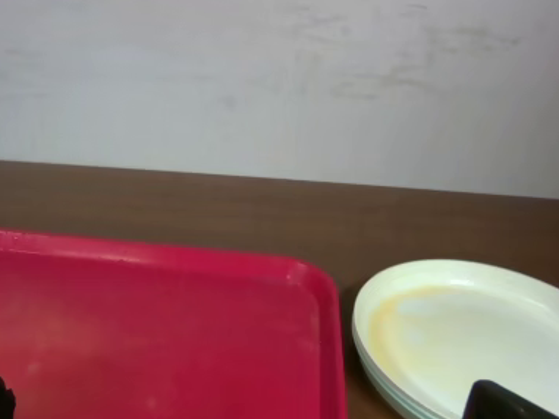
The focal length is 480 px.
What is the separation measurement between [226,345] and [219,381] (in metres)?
0.036

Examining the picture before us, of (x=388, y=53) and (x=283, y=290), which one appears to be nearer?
(x=283, y=290)

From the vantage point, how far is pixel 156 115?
599 millimetres

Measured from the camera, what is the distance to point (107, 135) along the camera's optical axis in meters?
0.612

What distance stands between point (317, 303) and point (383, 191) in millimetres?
262

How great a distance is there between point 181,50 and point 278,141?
0.529ft

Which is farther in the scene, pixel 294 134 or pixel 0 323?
pixel 294 134

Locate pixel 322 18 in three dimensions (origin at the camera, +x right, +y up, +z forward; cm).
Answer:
(4.6, 21.5, 54.9)

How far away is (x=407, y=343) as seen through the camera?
35.6cm

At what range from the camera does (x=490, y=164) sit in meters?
0.622

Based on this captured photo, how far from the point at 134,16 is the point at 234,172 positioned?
22.3 centimetres

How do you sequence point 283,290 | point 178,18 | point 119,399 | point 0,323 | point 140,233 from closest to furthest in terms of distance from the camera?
point 119,399 < point 0,323 < point 283,290 < point 140,233 < point 178,18

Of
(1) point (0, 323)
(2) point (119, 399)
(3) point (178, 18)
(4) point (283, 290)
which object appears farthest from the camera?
(3) point (178, 18)

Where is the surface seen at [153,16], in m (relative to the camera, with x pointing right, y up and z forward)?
(-0.147, 0.224, 0.549)

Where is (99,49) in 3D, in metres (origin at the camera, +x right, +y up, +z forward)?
(-0.219, 0.195, 0.564)

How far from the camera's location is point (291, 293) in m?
0.408

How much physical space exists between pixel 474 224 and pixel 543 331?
0.193 meters

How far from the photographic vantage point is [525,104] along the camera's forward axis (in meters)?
0.589

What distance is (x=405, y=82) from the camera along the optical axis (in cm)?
58.0

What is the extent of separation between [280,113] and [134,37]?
19.8cm

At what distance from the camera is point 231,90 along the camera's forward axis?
0.584 metres

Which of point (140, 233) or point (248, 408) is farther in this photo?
point (140, 233)

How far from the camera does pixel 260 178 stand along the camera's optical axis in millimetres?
630
